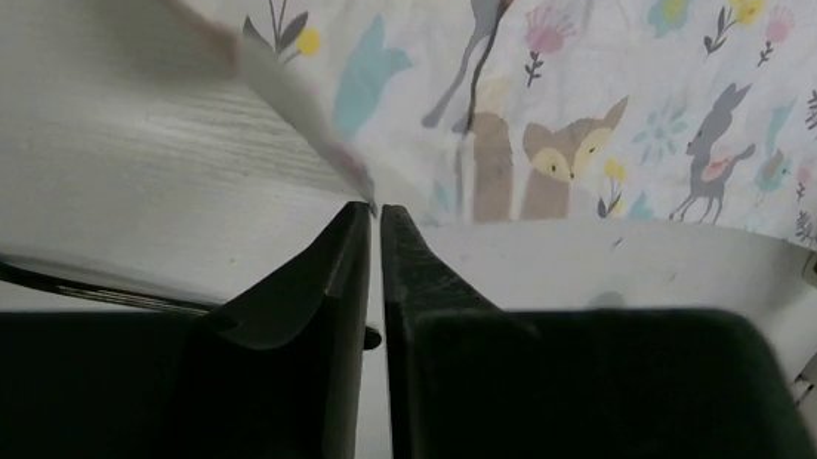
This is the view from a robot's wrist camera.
forward distance from the jaw tips along the gripper's pointing direction to the cloth at (524,5): 80 millimetres.
the cloth at (524,5) side relative to gripper (left/right): Right.
